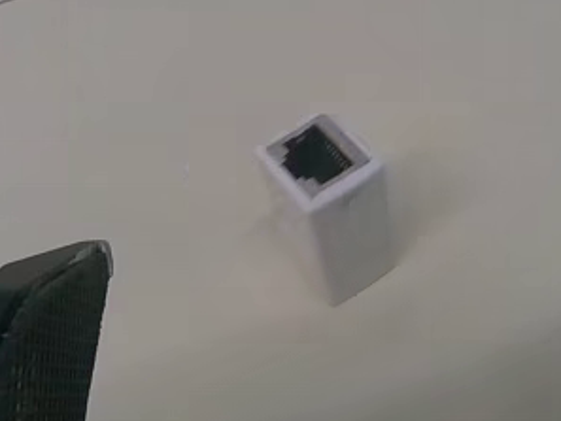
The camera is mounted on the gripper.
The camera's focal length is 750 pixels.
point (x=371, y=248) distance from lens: 15.0 cm
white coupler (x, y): (x=329, y=204)
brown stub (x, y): Not in view
